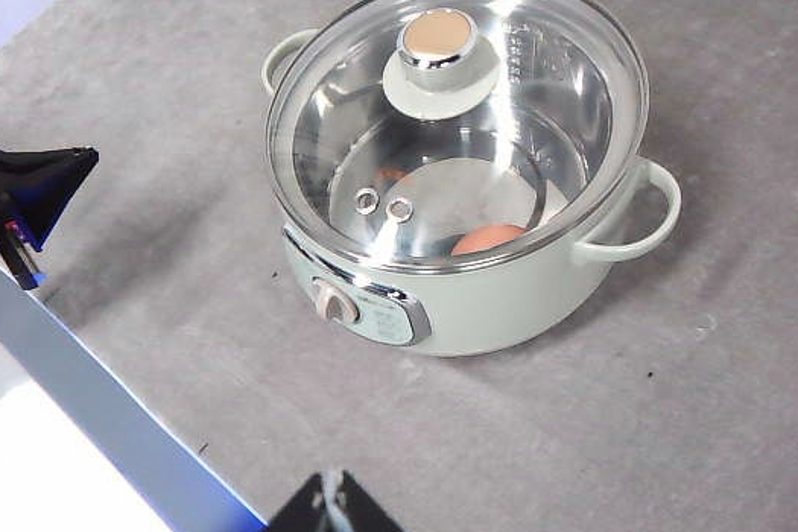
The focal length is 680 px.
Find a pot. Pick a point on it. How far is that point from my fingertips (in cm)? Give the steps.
Where the fingertips would meet: at (330, 490), depth ≈ 13.4 cm
Pot: at (471, 286), depth ≈ 40.5 cm
Forward = object depth − fingertip depth = 40.5 − 13.4 = 27.1 cm
Right of the fingertips ≈ 8.3 cm
Down from the fingertips ≈ -6.8 cm
Total distance = √(forward² + right² + down²) = √(27.1² + 8.3² + (-6.8)²) = 29.1 cm
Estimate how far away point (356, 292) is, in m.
0.434
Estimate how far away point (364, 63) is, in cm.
49.4
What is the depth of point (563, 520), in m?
0.452
